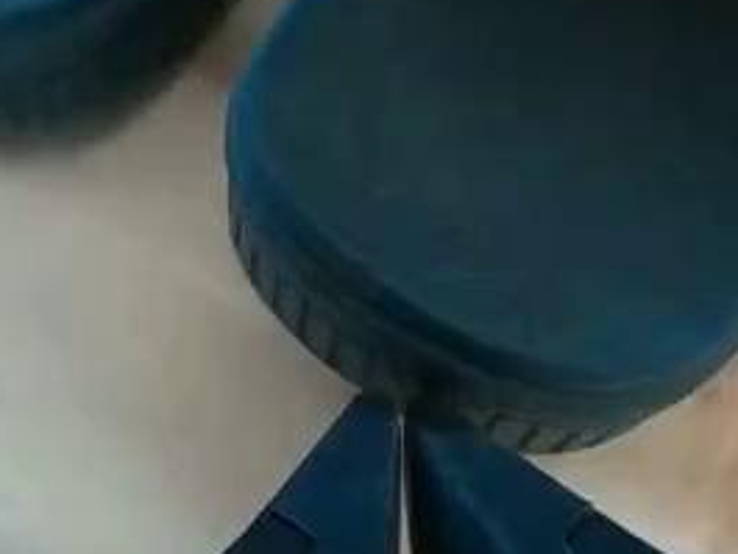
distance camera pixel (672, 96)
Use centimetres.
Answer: ~12.4cm
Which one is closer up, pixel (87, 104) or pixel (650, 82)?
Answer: Pixel (650, 82)
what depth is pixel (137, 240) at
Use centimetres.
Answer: ~14.7cm
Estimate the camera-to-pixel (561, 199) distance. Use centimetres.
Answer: ~11.7cm
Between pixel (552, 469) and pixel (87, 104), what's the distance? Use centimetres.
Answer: ~9.2cm
